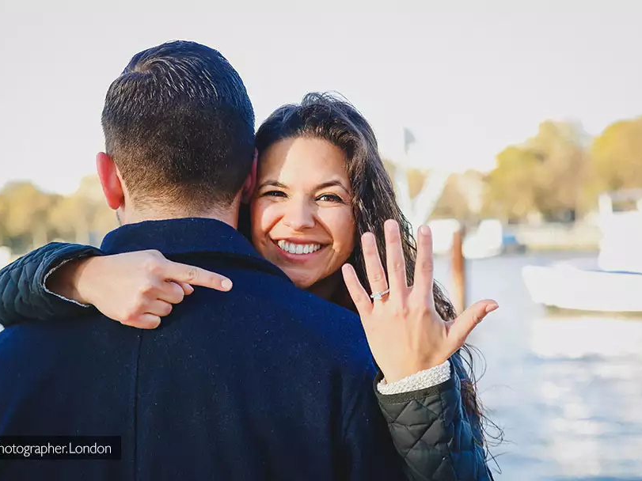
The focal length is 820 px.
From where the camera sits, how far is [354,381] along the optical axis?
1.45 m

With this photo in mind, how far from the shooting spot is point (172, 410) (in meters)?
1.42

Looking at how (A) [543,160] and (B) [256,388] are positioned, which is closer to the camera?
(B) [256,388]

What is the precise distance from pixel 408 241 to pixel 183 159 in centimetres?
132

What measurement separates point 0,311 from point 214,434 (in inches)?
22.3

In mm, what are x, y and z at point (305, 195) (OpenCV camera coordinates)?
(-42, -127, 2287)

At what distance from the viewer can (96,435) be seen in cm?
143

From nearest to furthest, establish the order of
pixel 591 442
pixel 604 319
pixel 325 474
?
pixel 325 474
pixel 591 442
pixel 604 319

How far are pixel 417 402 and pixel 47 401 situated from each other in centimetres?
66

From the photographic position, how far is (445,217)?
6210 cm

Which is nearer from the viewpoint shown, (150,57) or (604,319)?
(150,57)

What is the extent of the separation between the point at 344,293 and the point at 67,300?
1175 millimetres

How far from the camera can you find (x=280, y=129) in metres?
2.38

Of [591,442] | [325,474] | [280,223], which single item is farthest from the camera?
[591,442]

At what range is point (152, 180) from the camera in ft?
5.15

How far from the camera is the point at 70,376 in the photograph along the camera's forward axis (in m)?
1.45

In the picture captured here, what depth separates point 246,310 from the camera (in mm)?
1481

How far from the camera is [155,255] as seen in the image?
1.51 m

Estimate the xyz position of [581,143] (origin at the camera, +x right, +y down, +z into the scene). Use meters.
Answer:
(18.88, -7.03, 59.95)

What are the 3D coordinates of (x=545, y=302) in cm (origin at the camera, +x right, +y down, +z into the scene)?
(513, 142, 1893)

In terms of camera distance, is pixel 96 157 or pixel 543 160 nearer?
pixel 96 157

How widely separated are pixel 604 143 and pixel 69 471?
170 ft

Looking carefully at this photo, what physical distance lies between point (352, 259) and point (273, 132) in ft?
1.48
